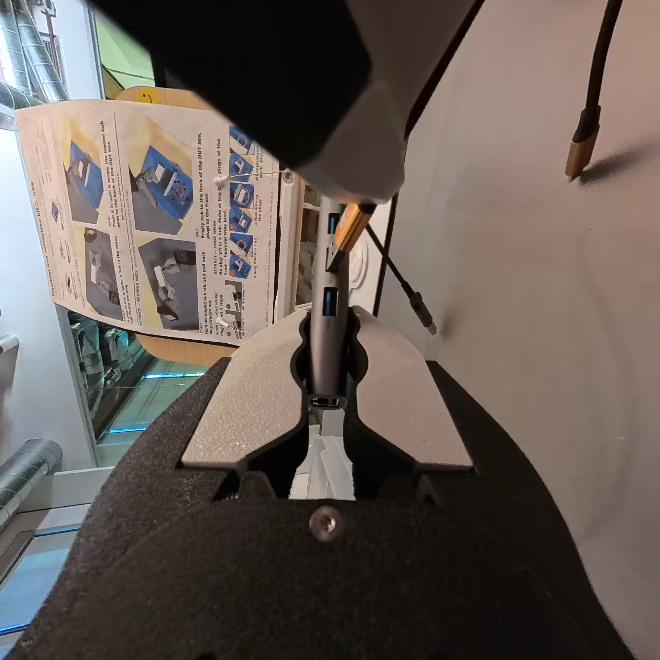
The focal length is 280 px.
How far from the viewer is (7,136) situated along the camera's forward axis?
1860 mm

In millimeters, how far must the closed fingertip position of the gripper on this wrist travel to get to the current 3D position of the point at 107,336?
4567

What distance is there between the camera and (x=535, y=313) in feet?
0.599

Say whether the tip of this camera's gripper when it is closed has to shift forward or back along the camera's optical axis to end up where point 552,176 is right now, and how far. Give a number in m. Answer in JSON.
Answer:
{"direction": "forward", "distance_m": 0.029}

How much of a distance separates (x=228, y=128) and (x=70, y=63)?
414.7cm

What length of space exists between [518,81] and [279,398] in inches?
10.66

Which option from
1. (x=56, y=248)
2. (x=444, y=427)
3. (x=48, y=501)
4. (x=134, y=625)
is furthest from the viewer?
(x=48, y=501)

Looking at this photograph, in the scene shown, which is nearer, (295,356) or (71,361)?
(295,356)

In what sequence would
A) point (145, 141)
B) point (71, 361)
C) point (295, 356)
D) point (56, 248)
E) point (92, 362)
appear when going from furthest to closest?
point (92, 362), point (71, 361), point (56, 248), point (145, 141), point (295, 356)

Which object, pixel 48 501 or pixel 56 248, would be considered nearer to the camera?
pixel 56 248

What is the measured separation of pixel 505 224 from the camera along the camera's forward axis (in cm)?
20.4

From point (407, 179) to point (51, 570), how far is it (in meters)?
3.822

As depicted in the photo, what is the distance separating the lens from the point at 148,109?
1.026 ft

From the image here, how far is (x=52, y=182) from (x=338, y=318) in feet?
1.749

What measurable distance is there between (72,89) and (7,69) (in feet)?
2.432

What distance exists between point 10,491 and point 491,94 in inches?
140.52

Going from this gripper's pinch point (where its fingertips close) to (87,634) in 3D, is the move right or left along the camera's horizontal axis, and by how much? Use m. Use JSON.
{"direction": "left", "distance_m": 0.032}

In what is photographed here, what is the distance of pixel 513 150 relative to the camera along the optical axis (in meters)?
0.199

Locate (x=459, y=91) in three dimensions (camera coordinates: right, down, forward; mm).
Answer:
(117, -215, 249)

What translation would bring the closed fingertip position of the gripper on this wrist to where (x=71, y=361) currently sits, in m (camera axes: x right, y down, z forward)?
(-2.276, 0.282, 2.294)

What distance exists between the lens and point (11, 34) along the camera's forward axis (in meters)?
2.121

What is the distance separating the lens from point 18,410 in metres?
2.440

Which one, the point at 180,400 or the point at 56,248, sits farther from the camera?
the point at 56,248

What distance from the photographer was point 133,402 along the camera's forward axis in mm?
4423

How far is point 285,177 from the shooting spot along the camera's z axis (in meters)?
0.308

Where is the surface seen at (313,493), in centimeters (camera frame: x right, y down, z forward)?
(-2.2, 21.6, 36.5)

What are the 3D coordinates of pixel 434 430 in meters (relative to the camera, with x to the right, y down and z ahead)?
(0.027, 0.026, 0.071)
